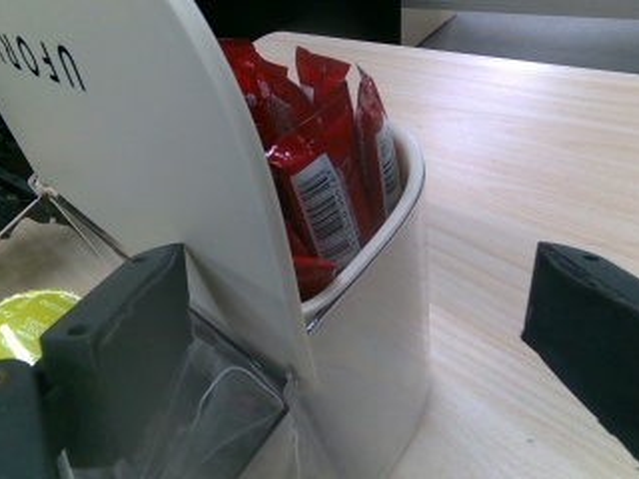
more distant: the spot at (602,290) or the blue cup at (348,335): No blue cup in this image.
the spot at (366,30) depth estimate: 128 centimetres.
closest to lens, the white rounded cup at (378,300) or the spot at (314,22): The white rounded cup at (378,300).
